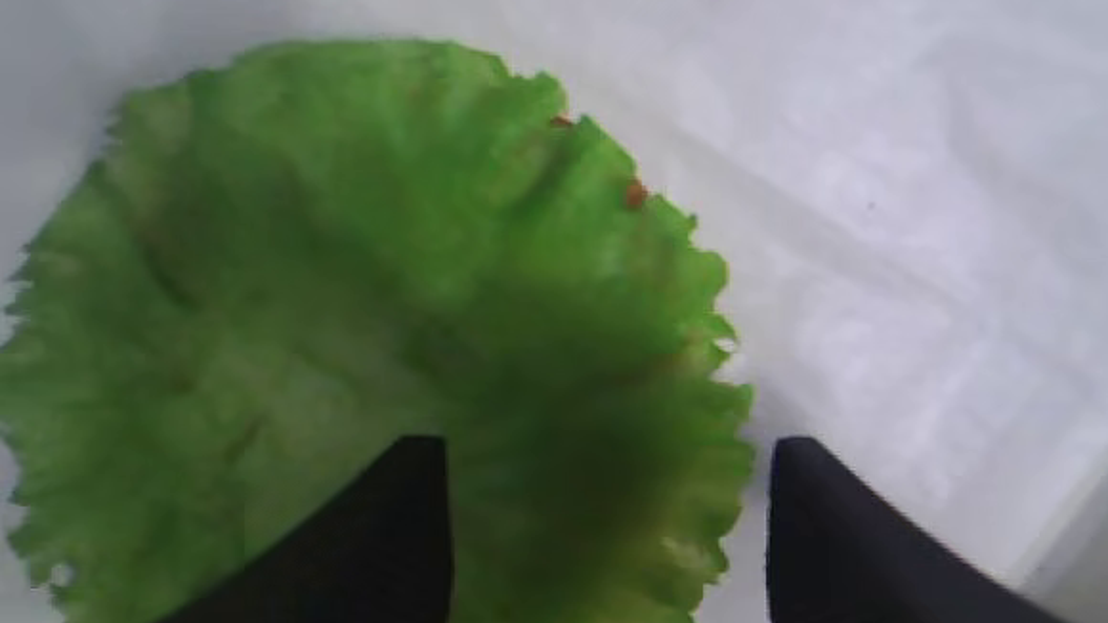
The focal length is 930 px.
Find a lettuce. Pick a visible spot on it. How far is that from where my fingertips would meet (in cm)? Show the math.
Where the fingertips would meet: pixel (613, 485), depth: about 12.2 cm
Lettuce: pixel (329, 251), depth: about 14.4 cm
Forward = object depth - fingertip depth = 14.4 - 12.2 = 2.2 cm
Right of the fingertips: about -4.4 cm
Down from the fingertips: about -3.2 cm
Distance = sqrt(forward^2 + right^2 + down^2) = sqrt(2.2^2 + (-4.4)^2 + (-3.2)^2) = 5.9 cm
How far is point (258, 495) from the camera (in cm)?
14.8
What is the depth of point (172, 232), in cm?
14.5
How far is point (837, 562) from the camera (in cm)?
9.3
